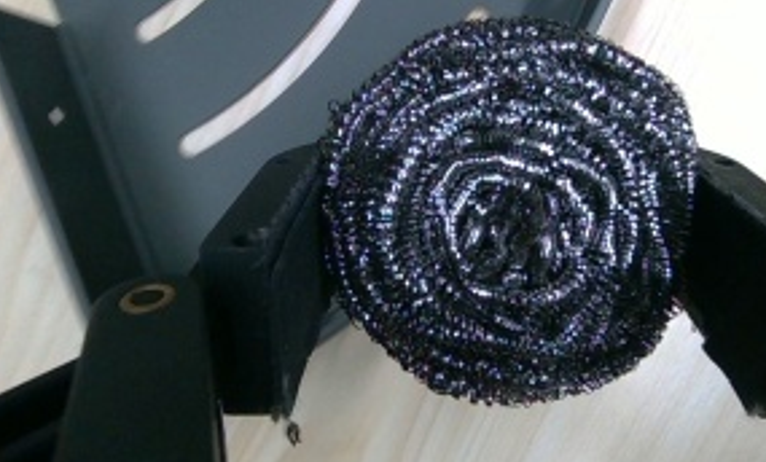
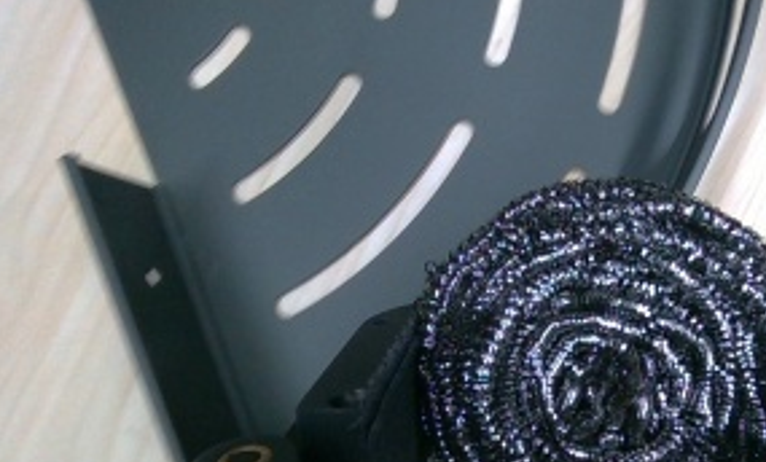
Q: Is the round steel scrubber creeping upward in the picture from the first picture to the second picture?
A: no
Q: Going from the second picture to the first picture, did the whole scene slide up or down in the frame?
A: up
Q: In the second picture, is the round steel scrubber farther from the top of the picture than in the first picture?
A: yes
